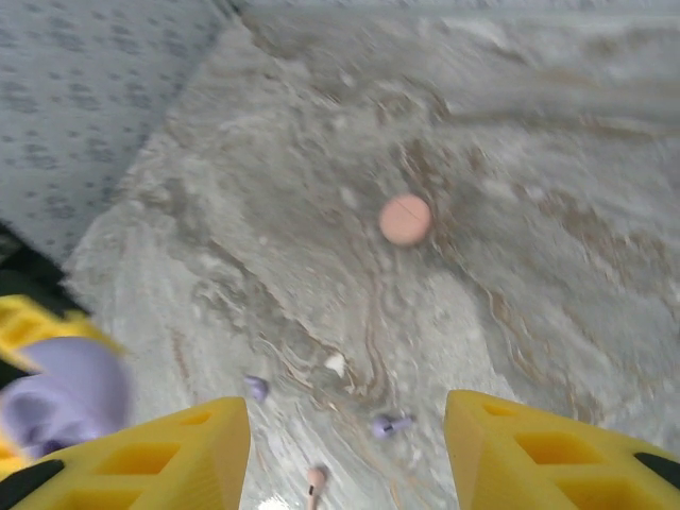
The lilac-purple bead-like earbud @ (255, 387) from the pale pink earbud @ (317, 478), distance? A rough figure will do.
About 10 cm.
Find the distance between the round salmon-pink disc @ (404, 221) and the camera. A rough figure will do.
About 39 cm.
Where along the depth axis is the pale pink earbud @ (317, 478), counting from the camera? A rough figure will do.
About 35 cm.
